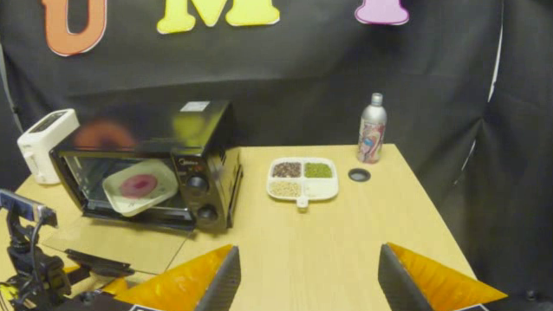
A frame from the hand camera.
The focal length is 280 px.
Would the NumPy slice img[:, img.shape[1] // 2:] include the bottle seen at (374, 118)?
Yes
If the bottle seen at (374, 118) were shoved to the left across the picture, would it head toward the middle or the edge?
The middle
